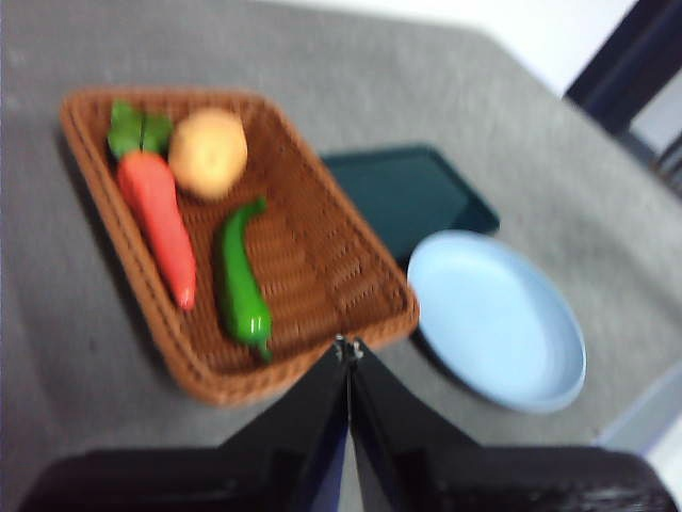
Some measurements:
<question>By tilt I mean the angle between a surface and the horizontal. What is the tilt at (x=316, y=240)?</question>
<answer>approximately 65 deg</answer>
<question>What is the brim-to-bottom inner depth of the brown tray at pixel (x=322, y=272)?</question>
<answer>approximately 60 mm</answer>
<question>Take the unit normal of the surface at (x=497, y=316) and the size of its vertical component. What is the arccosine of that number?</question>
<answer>approximately 0 deg</answer>
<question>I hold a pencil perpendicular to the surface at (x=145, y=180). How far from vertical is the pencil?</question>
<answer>approximately 11 deg</answer>
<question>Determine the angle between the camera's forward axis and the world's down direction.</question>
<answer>approximately 46 deg</answer>
